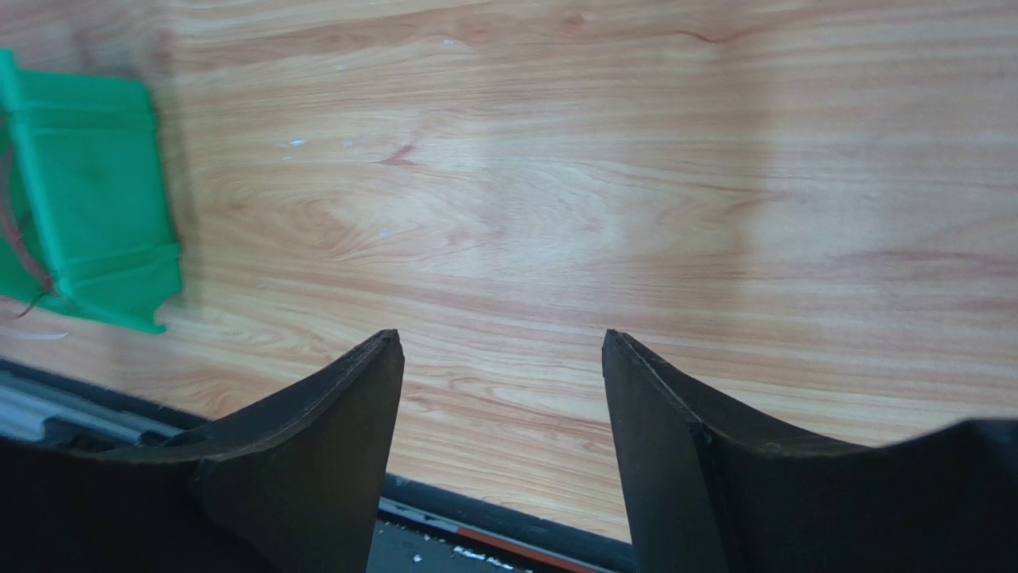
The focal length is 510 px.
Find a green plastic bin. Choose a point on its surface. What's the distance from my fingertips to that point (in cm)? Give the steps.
Where the fingertips would meet: at (500, 344), depth ≈ 14.9 cm
Green plastic bin: at (86, 172), depth ≈ 31.2 cm
Ahead = object depth - fingertip depth = 31.2 - 14.9 = 16.3 cm
Right of the fingertips ≈ -25.6 cm
Down from the fingertips ≈ -8.6 cm
Distance = sqrt(ahead^2 + right^2 + down^2) = sqrt(16.3^2 + (-25.6)^2 + (-8.6)^2) = 31.5 cm
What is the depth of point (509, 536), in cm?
31.1
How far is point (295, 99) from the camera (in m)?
0.297
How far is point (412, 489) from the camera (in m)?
0.334
